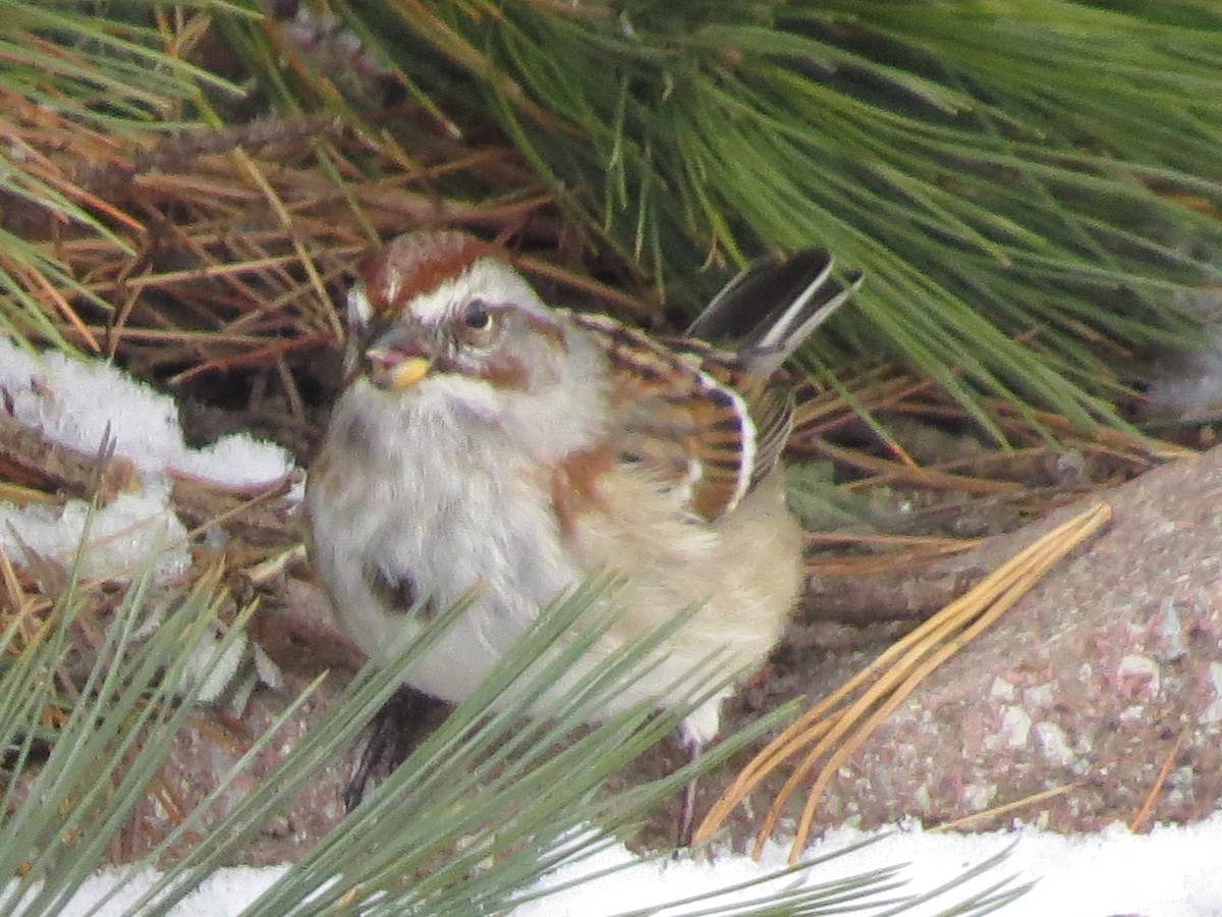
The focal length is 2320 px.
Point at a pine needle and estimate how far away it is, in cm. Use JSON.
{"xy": [890, 683], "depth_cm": 31.7}
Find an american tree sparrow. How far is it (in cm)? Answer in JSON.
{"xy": [560, 471], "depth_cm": 31.9}
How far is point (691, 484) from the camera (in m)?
0.339
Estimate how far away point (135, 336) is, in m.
0.344
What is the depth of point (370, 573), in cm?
31.2
